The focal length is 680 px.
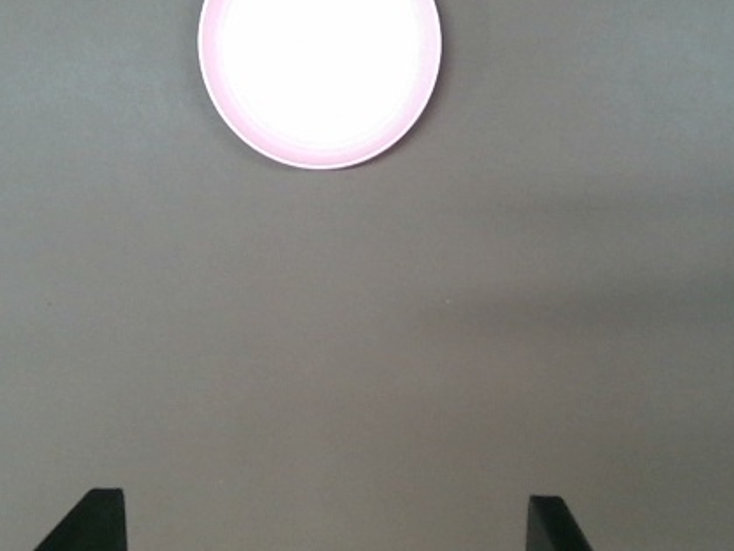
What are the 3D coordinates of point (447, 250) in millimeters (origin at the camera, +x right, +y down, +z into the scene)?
(72, -22, 612)

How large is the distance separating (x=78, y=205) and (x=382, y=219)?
0.891 ft

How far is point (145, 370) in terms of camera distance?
638 millimetres

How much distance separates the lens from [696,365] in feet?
2.069

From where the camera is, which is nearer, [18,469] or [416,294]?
[416,294]

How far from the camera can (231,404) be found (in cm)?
64.4

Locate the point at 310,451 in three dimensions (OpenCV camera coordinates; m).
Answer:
(-0.054, 0.168, 0.652)

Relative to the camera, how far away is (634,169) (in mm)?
595

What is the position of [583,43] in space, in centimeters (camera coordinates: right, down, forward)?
(18.3, -19.6, 57.4)

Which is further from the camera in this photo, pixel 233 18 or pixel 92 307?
pixel 92 307

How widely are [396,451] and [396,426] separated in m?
0.025

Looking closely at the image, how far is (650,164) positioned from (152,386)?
1.624 ft

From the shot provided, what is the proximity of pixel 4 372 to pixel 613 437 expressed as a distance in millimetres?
579

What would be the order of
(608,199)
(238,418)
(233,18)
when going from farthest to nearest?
(238,418), (608,199), (233,18)

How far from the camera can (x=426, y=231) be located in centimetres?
60.8

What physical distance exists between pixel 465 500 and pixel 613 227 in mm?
294

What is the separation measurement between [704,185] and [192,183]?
452mm

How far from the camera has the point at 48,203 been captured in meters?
0.607

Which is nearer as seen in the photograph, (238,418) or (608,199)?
(608,199)

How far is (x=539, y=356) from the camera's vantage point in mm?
630

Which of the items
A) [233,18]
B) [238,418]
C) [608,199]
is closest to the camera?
[233,18]

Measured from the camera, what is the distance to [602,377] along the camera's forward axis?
0.634 m

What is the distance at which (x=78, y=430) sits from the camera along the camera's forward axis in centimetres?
65.1
